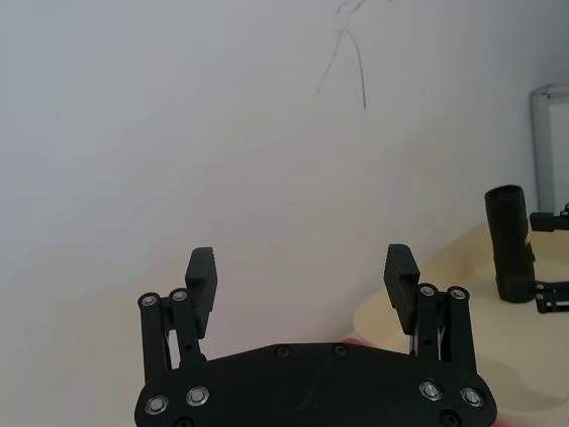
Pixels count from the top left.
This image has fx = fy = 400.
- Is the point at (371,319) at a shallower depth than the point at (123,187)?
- no
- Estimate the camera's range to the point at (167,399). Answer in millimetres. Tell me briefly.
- It's about 105 mm away.
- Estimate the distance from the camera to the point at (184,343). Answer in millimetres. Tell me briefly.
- 140 mm from the camera.
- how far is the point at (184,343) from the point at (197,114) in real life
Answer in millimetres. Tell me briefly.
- It's about 308 mm.
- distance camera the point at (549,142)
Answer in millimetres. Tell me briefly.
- About 717 mm.
